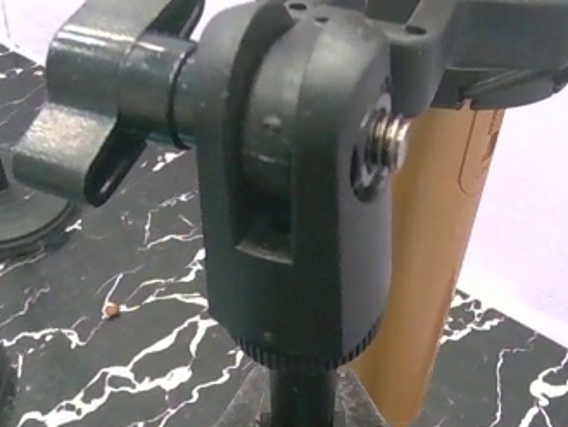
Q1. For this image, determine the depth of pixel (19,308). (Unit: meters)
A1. 0.454 m

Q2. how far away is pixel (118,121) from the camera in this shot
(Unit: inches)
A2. 2.8 in

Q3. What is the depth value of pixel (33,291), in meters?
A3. 0.466 m

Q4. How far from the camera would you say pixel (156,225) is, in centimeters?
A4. 52.2 cm

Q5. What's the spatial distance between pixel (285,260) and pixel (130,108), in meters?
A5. 0.022 m

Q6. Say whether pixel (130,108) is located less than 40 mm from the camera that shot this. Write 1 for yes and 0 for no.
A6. 0

